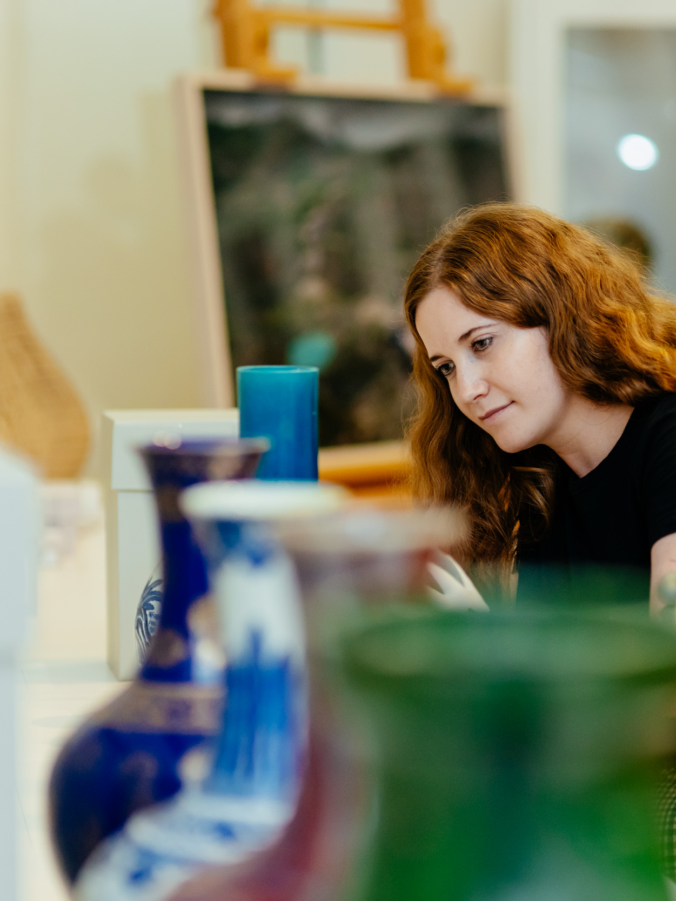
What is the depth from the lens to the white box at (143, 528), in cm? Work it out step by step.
Edges: (131, 409), (131, 679)
Real size parallel to the image plane ≈ 25.2 cm
Apparent size = 679 - 409 = 270 px
Focal length ≈ 3190 px
Depth = focal length * real size / apparent size = 3190 * 25.2 / 270 = 297.7 cm
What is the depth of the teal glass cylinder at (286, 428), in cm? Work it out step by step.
Edges: (277, 365), (277, 479)
Real size parallel to the image plane ≈ 9.4 cm
Apparent size = 479 - 365 = 114 px
Depth = focal length * real size / apparent size = 3190 * 9.4 / 114 = 263.0 cm
